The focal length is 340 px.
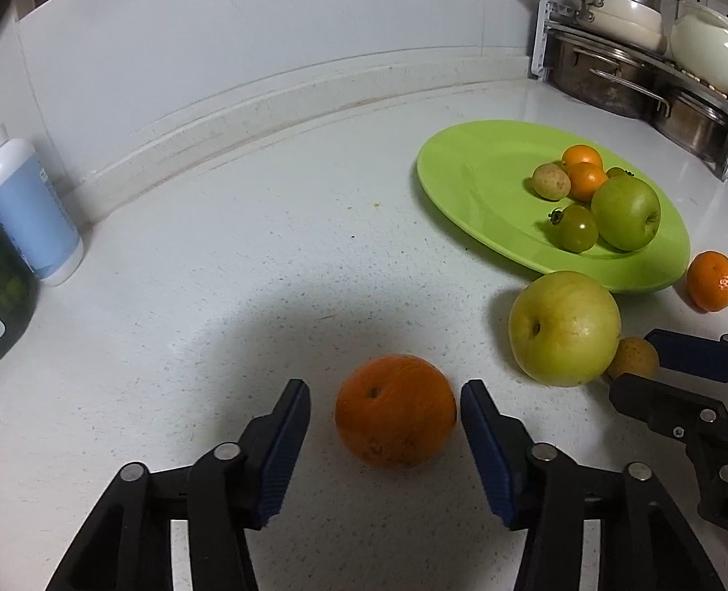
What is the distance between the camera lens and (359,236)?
0.683ft

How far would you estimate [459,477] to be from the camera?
11.5cm

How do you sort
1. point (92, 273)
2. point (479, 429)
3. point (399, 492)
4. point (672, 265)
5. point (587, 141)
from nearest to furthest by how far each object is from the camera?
point (479, 429) → point (399, 492) → point (672, 265) → point (92, 273) → point (587, 141)

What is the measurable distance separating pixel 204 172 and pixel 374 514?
1.040 feet

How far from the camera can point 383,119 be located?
33.7 cm

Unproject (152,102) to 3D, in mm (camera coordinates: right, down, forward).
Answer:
(-210, -188, 248)

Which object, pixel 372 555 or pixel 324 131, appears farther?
pixel 324 131

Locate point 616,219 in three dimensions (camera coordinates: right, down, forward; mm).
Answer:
(148, -46, 158)

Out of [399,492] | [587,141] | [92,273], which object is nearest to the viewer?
[399,492]

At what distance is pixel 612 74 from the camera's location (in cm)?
34.0

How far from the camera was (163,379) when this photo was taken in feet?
0.499

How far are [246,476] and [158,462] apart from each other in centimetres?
9.2

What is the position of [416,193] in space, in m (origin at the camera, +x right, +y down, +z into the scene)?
(0.037, -0.074, 0.236)

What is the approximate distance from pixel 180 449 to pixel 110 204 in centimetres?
27.8

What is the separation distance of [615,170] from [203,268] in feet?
1.023

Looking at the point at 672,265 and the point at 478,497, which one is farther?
the point at 672,265

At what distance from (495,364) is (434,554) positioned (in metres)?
0.087

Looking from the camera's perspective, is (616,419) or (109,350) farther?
(109,350)

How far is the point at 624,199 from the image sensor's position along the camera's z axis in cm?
15.2

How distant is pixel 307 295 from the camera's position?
0.592ft

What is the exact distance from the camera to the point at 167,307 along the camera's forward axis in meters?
0.184

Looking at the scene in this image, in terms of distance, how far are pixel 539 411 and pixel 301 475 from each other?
4.05 inches

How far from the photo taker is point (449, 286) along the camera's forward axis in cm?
17.7
